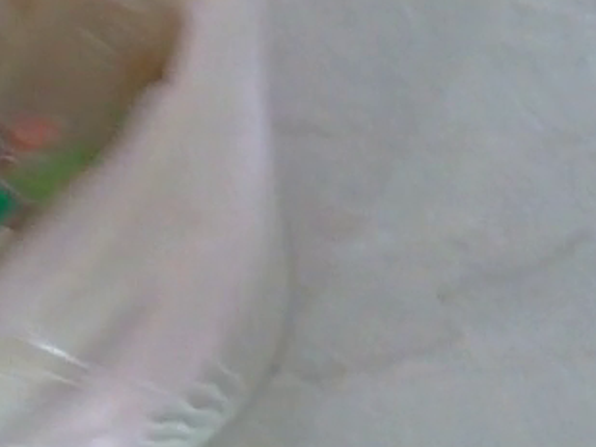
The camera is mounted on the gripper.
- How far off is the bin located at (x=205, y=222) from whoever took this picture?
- That's 149 mm.
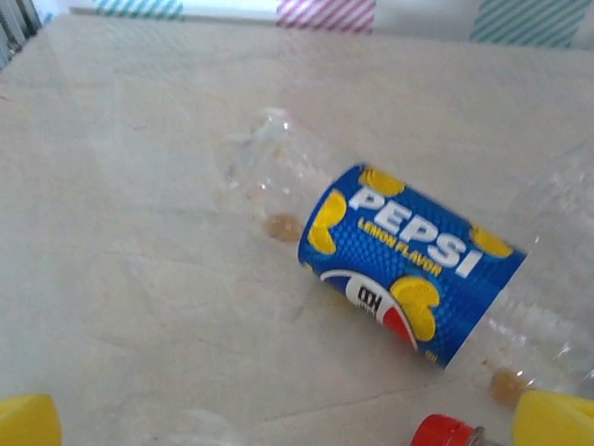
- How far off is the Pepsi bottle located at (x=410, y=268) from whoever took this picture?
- That's 173 mm.
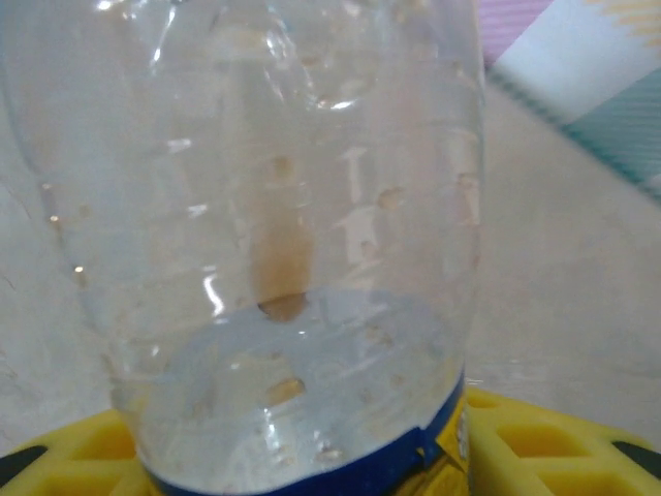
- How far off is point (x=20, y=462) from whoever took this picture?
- That's 61 mm.
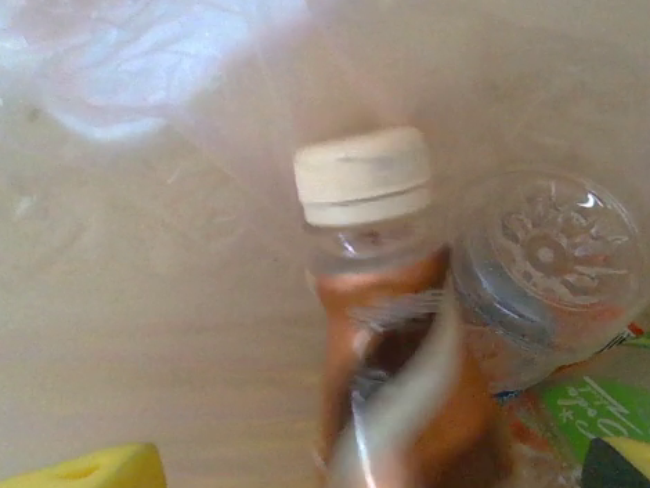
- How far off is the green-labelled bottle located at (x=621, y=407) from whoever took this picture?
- That's 189 mm.
